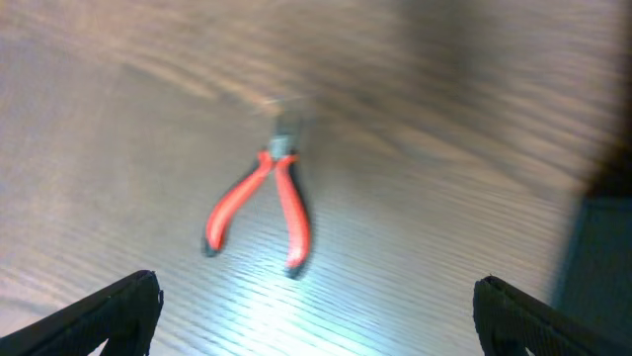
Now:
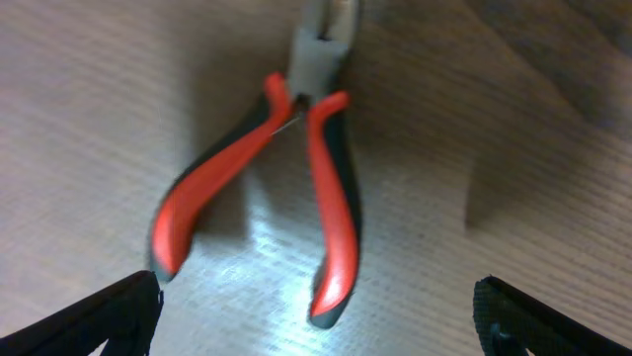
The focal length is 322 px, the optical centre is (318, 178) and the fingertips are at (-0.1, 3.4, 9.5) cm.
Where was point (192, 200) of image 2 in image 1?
[225, 211]
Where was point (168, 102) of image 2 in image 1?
[200, 162]
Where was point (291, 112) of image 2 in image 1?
[271, 166]
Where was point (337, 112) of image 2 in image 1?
[291, 162]
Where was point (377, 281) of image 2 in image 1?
[325, 254]
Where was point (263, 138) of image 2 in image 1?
[257, 177]
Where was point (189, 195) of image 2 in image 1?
[223, 208]
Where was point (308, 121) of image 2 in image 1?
[277, 167]
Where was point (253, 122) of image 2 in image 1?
[252, 170]
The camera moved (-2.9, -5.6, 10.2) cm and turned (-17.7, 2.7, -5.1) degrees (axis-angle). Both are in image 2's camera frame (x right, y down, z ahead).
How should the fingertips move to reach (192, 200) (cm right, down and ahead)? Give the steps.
Match in image 1: (225, 211)
Lens distortion: small
With the camera's turn undone = (225, 211) rotated by (17.7, -2.7, 5.1) degrees = (208, 101)
Disparity in y = 101 − 200 = -99 px
Pixels from centre = 101 − 178 = -77 px
Depth = (focal length × move down − pixels from centre × move ahead) ÷ disparity = (322 × (-5.6) − (-77) × 10.2) ÷ (-99) = (-1803.2 − (-785.4)) ÷ (-99) = -1017.8 ÷ (-99) = 10.3 cm
Right of the camera = (x − centre x) × depth ÷ focal length = (192 − 318) × 10.3 ÷ 322 = -4.0 cm
Down from the camera = (y − centre y) × depth ÷ focal length = (200 − 178) × 10.3 ÷ 322 = 0.7 cm
Offset = (right, down, depth) − fingertips = (-4.0, 0.7, 10.3) − (-0.1, 3.4, 9.5) = (-3.9, -2.7, 0.8) cm
Between the fingers? no
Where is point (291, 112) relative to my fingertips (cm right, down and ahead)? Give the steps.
Match in image 1: (271, 166)
Lens distortion: small
With the camera's turn undone = (271, 166) rotated by (17.7, -2.7, 5.1) degrees = (258, 56)
Disparity in y = 56 − 112 = -56 px
Pixels from centre = 56 − 178 = -122 px
Depth = (focal length × move down − pixels from centre × move ahead) ÷ disparity = (322 × (-5.6) − (-122) × 10.2) ÷ (-56) = (-1803.2 − (-1244.4)) ÷ (-56) = -558.8 ÷ (-56) = 10.0 cm
Right of the camera = (x − centre x) × depth ÷ focal length = (291 − 318) × 10.0 ÷ 322 = -0.8 cm
Down from the camera = (y − centre y) × depth ÷ focal length = (112 − 178) × 10.0 ÷ 322 = -2.0 cm
Offset = (right, down, depth) − fingertips = (-0.8, -2.0, 10.0) − (-0.1, 3.4, 9.5) = (-0.7, -5.4, 0.5) cm
Between the fingers? no
